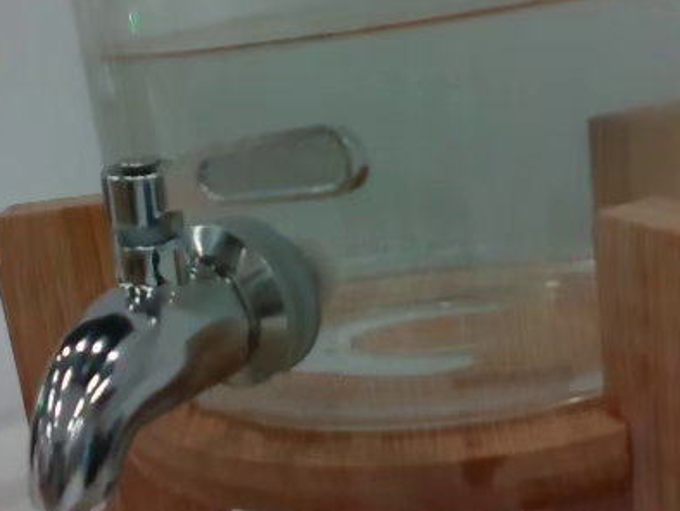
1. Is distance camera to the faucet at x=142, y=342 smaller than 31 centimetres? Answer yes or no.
Yes.
